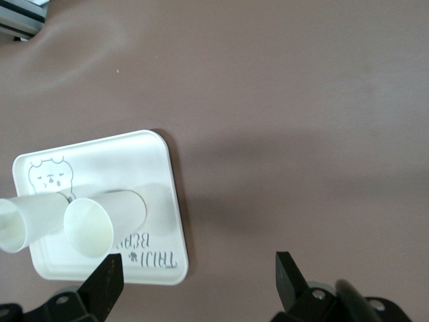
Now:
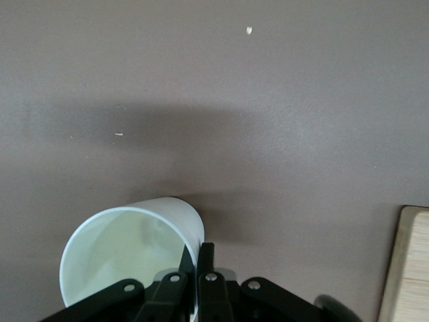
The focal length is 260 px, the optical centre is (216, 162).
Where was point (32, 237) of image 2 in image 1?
[382, 149]
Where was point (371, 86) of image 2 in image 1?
out of view
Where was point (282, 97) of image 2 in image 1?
out of view
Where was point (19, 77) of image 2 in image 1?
[350, 26]
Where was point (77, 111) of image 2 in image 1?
[409, 32]
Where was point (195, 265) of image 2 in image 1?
on the gripper
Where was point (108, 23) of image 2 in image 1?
out of view
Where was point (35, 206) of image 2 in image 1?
[381, 122]
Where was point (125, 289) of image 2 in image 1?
on the gripper
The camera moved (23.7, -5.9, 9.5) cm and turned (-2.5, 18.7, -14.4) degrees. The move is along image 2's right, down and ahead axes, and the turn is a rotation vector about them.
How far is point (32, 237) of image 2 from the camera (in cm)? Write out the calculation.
Same point in image 1: (382, 149)
Lens distortion: small
Without the rotation = (382, 149) rotated by (2.5, -18.7, 14.4) degrees = (281, 167)
Disparity in x = 281 − 32 = 249 px
Pixels from centre = 281 − 216 = 65 px
Depth = (focal length × move right − pixels from centre × move ahead) / disparity = (260 × 23.7 − 65 × 9.5) / 249 = (6162 − 617.5) / 249 = 5544.5 / 249 = 22.3 cm
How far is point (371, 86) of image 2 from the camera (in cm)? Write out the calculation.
Same point in image 1: out of view, so can't triangulate
Depth ≈ 19.3 cm
